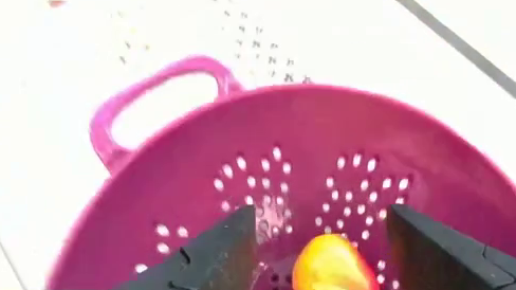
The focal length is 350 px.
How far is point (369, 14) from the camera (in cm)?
41.6
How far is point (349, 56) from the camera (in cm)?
38.9
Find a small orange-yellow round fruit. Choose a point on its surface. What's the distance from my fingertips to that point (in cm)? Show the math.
Where the fingertips would meet: pixel (330, 224), depth: about 10.9 cm
Small orange-yellow round fruit: pixel (334, 282), depth: about 14.2 cm
Ahead = object depth - fingertip depth = 14.2 - 10.9 = 3.3 cm
Right of the fingertips: about 0.5 cm
Down from the fingertips: about 3.0 cm
Distance = sqrt(ahead^2 + right^2 + down^2) = sqrt(3.3^2 + 0.5^2 + 3.0^2) = 4.5 cm
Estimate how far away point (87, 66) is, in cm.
36.6
